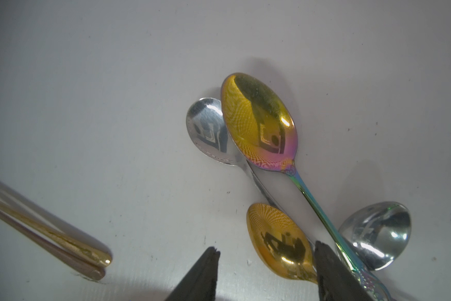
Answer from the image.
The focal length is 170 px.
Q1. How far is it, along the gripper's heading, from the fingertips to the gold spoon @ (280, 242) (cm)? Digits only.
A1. 1.4

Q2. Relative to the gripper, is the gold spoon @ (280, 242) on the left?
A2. No.

